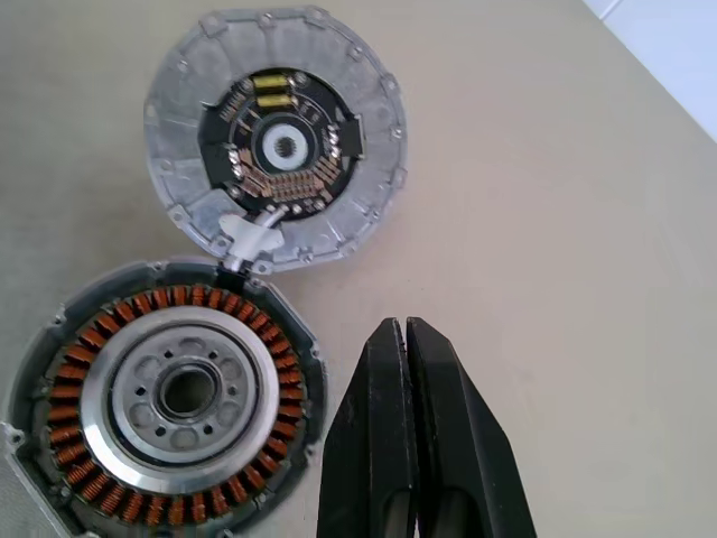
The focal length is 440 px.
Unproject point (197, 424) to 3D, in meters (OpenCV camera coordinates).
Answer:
(-0.046, 0.046, 0.130)

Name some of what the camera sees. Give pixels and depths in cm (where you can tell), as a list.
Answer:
- beige table (559, 225)
- motor housing (179, 392): 13.6 cm

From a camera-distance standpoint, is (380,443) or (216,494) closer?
(380,443)

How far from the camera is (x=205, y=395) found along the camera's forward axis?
0.451ft

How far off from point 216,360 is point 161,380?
0.054 ft

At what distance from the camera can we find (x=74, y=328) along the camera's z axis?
13.2 cm

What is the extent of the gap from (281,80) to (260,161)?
2.6 cm

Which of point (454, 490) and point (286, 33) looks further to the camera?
point (286, 33)

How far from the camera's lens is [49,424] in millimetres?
119

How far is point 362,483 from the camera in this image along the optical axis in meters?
0.06

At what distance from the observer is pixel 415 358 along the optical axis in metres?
0.08

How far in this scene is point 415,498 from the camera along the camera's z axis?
0.202ft

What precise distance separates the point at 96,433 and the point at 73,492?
15 millimetres

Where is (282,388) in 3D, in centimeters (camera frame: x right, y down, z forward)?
(-2.2, 3.8, 14.1)

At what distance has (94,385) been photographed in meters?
0.12

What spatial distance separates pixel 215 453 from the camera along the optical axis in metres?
0.13

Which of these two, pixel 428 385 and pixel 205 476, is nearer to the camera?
pixel 428 385
